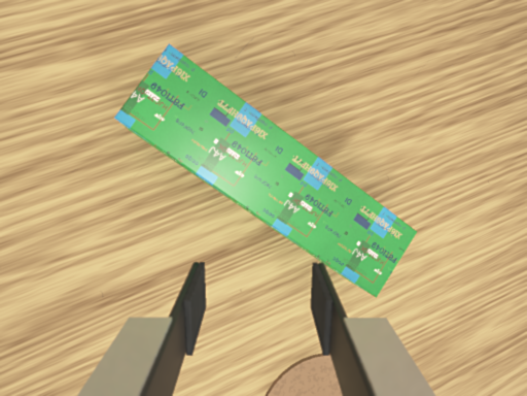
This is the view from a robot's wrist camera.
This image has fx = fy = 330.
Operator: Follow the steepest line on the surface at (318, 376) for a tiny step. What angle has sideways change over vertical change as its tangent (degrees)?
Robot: 90 deg.
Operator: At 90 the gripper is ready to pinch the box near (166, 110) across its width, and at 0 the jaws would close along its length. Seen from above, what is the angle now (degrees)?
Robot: 34 deg.
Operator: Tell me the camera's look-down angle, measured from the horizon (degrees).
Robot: 79 deg.
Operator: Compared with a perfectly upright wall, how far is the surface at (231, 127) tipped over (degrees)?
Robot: 90 deg.
